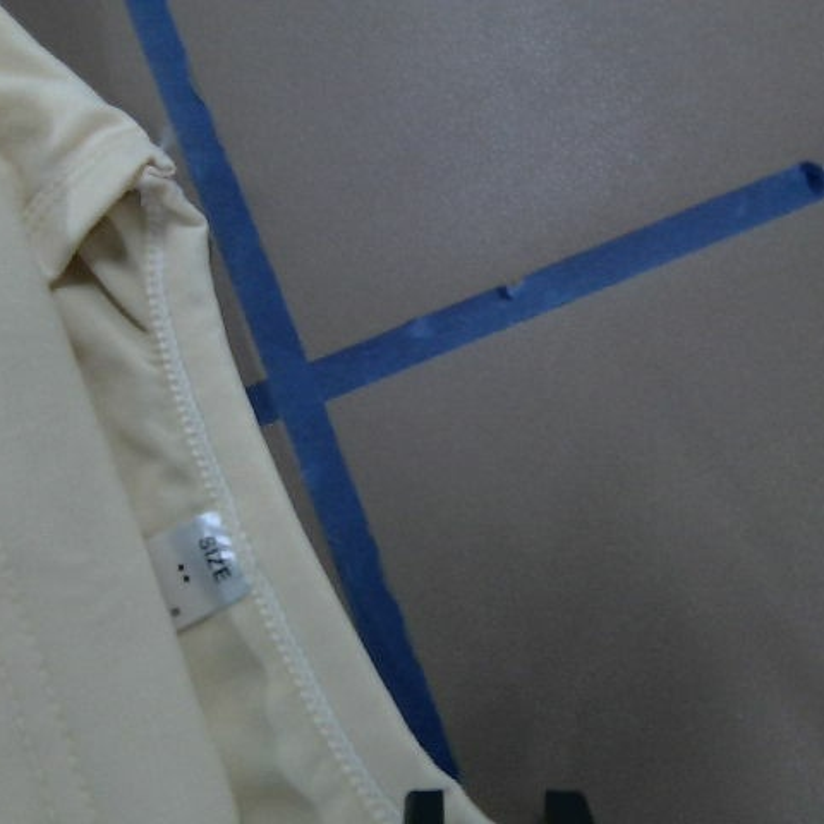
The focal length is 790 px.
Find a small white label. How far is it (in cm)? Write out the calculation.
Location: (193, 557)
Edges: (180, 526), (214, 612)
Size in pixels = √((214 − 180)² + (612 − 526)²) = 92 px
True size ≈ 2.0 cm
Depth = focal length × true size / size in pixels = 790 × 2.0 / 92 = 17.2 cm
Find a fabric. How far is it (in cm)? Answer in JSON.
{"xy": [64, 416], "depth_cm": 16.9}
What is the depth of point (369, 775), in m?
0.16
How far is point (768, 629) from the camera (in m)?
0.16
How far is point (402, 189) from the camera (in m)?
0.19
